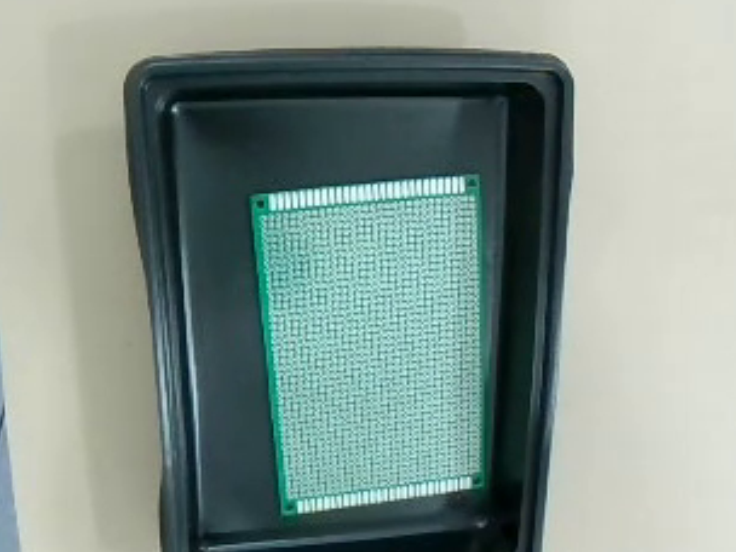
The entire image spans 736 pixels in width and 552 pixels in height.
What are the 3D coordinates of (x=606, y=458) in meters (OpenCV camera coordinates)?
(0.100, 0.072, 0.346)

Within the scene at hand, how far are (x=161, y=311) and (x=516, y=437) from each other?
0.135m

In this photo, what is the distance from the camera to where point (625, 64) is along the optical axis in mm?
313

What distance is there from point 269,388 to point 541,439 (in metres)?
0.097

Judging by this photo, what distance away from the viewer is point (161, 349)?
10.27 inches

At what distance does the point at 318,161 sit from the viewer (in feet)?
0.948

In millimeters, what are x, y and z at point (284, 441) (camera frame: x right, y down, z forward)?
(-30, 59, 308)

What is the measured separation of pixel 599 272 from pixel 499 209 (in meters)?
0.051

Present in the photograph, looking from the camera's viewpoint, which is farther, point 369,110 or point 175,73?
point 369,110

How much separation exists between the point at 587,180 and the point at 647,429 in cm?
10.8

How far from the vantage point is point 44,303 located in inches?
11.05

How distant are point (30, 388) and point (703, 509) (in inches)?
11.39

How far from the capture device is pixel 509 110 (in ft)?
0.965

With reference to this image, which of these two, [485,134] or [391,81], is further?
[485,134]

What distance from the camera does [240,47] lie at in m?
0.280

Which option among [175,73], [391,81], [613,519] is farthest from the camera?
[613,519]

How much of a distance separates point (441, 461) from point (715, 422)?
0.128m

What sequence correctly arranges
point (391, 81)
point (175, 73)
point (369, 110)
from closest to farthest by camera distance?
point (175, 73) → point (391, 81) → point (369, 110)

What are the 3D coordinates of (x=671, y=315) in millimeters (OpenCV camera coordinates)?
(123, 13, 339)

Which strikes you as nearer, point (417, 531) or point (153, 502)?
point (153, 502)

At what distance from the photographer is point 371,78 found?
0.262m

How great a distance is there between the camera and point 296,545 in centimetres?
31.4

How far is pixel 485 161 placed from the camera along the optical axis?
0.302 meters
